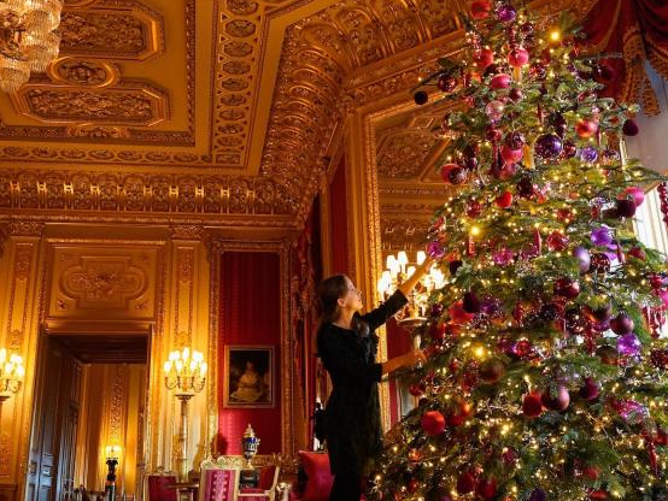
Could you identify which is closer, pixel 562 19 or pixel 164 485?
pixel 562 19

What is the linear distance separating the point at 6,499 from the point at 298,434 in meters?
3.70

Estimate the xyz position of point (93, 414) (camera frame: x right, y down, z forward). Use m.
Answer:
(-5.21, 3.56, 15.81)

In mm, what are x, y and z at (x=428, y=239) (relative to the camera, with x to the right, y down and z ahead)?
(433, -57, 3514)

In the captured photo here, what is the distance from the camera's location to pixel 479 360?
9.60ft

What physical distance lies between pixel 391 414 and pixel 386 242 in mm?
2056

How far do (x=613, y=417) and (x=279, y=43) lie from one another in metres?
5.54

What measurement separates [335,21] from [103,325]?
17.3 feet

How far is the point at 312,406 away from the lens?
8.89 metres

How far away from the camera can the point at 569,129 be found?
3.32 metres

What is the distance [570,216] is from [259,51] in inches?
202

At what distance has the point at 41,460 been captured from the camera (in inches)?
379

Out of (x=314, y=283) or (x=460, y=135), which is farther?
(x=314, y=283)

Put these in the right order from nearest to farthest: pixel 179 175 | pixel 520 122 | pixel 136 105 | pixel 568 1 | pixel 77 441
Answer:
1. pixel 520 122
2. pixel 568 1
3. pixel 136 105
4. pixel 179 175
5. pixel 77 441

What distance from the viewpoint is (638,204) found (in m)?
3.14

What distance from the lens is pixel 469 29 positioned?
3.63 m

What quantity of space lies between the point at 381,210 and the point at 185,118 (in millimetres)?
2742

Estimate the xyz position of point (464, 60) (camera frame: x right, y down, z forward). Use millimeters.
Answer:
(619, -910, 3583)

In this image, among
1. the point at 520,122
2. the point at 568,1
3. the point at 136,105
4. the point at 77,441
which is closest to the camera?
the point at 520,122

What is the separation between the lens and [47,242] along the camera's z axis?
10.1 metres

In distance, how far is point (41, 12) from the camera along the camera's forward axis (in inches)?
180

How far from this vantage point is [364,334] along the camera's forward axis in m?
3.18

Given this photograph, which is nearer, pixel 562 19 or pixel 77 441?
pixel 562 19
